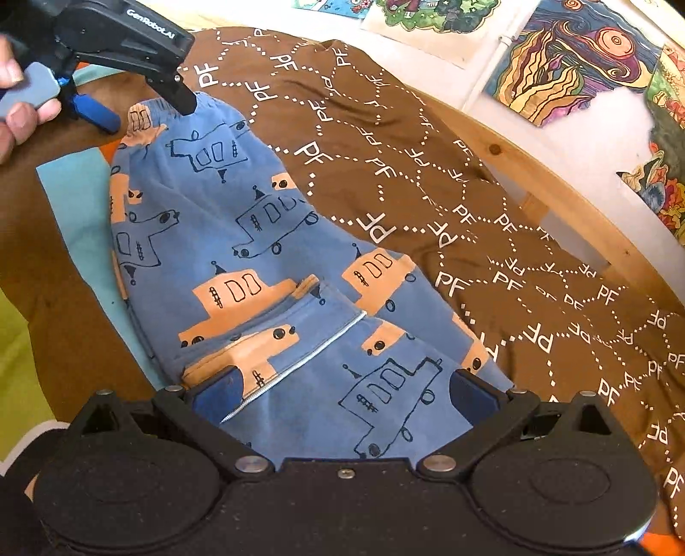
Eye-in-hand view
the pants at column 266, row 274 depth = 226mm
